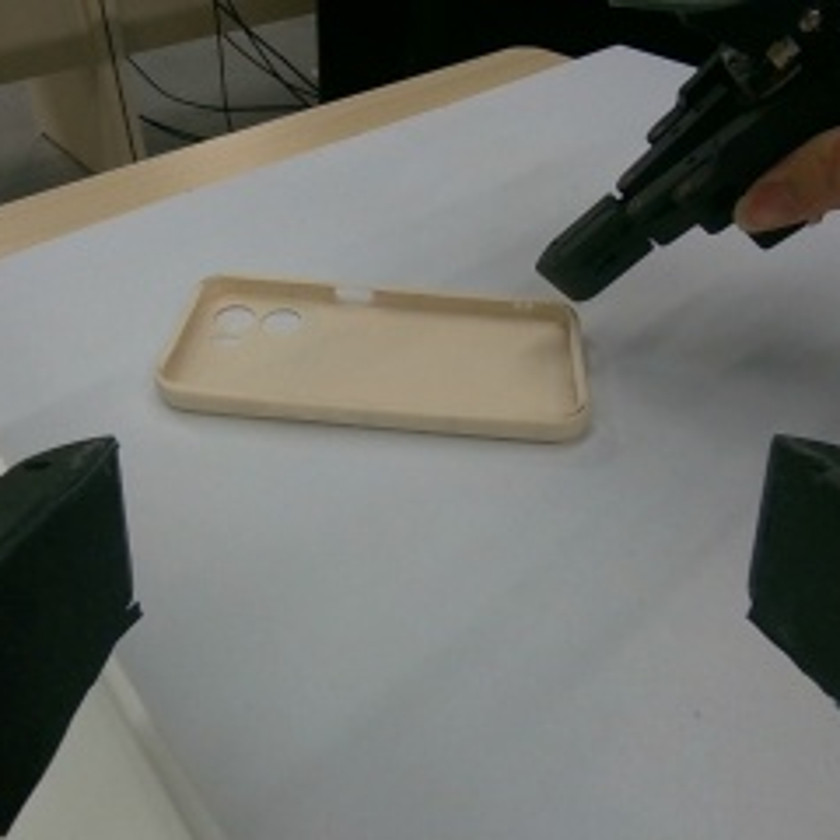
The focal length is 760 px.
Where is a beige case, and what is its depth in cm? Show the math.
Location: (295, 351)
Edges: (172, 340), (583, 374)
Span in pixels = √((583 − 172)² + (374 − 340)²) = 412 px
Actual span ≈ 16.9 cm
Distance from the camera = focal length × actual span ÷ span in pixels = 760 × 16.9 ÷ 412 = 31.2 cm
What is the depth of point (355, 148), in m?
0.471
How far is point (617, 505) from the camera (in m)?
0.262
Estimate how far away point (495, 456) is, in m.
0.279
